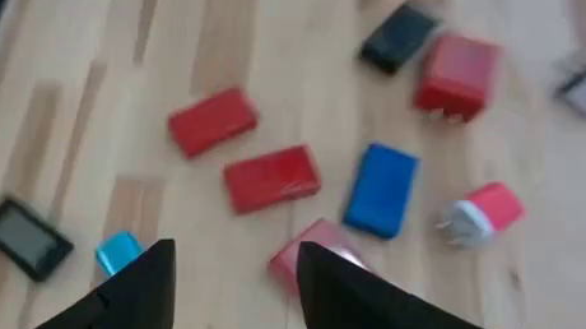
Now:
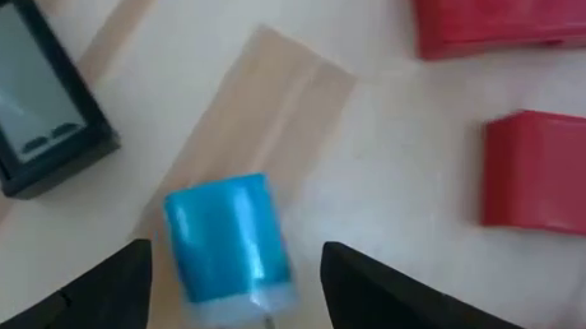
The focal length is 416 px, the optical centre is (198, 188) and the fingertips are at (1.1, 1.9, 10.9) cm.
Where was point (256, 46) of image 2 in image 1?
[117, 183]
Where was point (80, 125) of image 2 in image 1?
[53, 243]
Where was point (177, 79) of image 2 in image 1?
[90, 209]
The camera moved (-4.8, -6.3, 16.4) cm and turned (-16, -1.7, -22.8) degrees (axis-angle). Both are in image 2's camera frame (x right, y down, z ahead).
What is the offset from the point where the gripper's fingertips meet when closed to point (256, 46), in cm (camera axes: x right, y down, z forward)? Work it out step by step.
Same point in image 1: (117, 183)
Lens distortion: small
Without the rotation = (117, 183) rotated by (16, 1.7, 22.8) degrees = (158, 36)
Shift in x = 158 - 256 = -98 px
Pixels from centre = 158 - 198 = -40 px
Depth = (focal length * move right - pixels from centre * move ahead) / shift = (416 * (-4.8) - (-40) * 16.4) / (-98) = (-1996.8 - (-656)) / (-98) = -1340.8 / (-98) = 13.7 cm
Right of the camera = (x - centre x) * depth / focal length = (256 - 198) * 13.7 / 416 = 1.9 cm
Down from the camera = (y - centre y) * depth / focal length = (46 - 188) * 13.7 / 416 = -4.7 cm
From the fingertips = (right, down, depth) - fingertips = (1.9, -4.7, 13.7) - (1.1, 1.9, 10.9) = (0.8, -6.6, 2.8) cm
Between the fingers? no
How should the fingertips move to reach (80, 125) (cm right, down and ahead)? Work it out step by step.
Same point in image 1: (53, 243)
Lens distortion: small
Without the rotation = (53, 243) rotated by (16, 1.7, 22.8) degrees = (77, 70)
Shift in y = 70 - 125 = -55 px
Pixels from centre = 70 - 188 = -118 px
Depth = (focal length * move down - pixels from centre * move ahead) / shift = (416 * (-6.3) - (-118) * 16.4) / (-55) = (-2620.8 - (-1935.2)) / (-55) = -685.6 / (-55) = 12.5 cm
Right of the camera = (x - centre x) * depth / focal length = (80 - 198) * 12.5 / 416 = -3.5 cm
Down from the camera = (y - centre y) * depth / focal length = (125 - 188) * 12.5 / 416 = -1.9 cm
From the fingertips = (right, down, depth) - fingertips = (-3.5, -1.9, 12.5) - (1.1, 1.9, 10.9) = (-4.6, -3.8, 1.6) cm
Between the fingers? no
